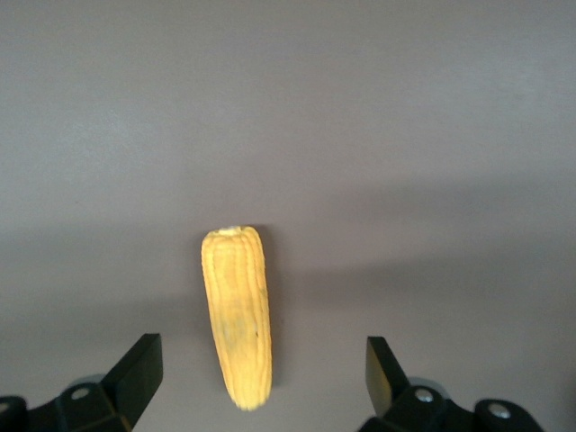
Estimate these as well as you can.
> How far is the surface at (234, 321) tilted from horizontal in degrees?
6 degrees
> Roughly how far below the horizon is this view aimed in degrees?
80 degrees
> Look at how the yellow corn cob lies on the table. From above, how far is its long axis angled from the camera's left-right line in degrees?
85 degrees
